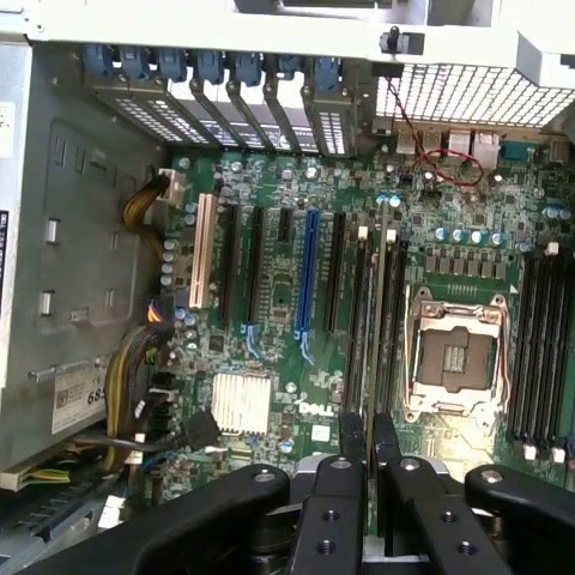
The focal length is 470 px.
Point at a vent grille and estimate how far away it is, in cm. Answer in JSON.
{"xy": [443, 92], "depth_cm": 26.1}
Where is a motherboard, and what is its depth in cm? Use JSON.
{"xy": [367, 286], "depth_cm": 35.5}
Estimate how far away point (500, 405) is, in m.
0.346
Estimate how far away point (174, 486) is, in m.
0.369
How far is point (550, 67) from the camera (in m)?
0.215
